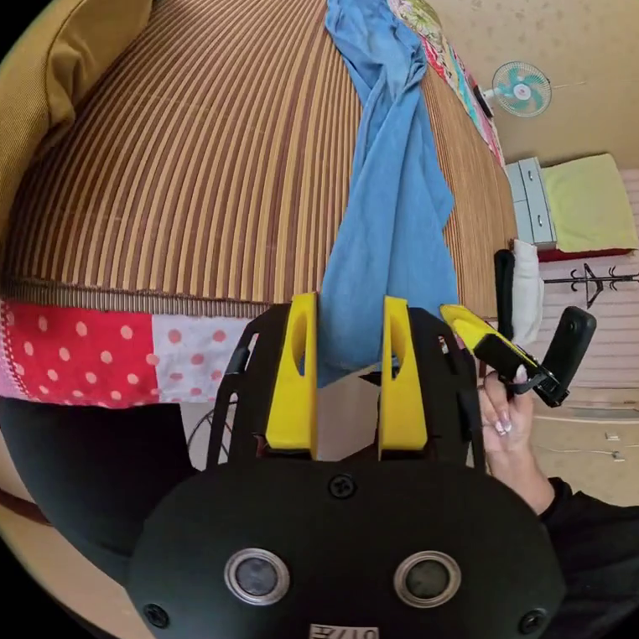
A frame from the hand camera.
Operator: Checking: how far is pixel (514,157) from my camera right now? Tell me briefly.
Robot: The depth of pixel (514,157) is 165.1 cm.
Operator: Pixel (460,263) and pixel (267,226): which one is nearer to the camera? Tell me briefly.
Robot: Comparing pixel (460,263) and pixel (267,226), the smaller distance from the camera belongs to pixel (267,226).
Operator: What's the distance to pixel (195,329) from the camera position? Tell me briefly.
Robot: Looking through the camera, pixel (195,329) is about 18.0 cm away.
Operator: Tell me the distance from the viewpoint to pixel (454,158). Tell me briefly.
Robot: Pixel (454,158) appears at a camera distance of 53.8 cm.
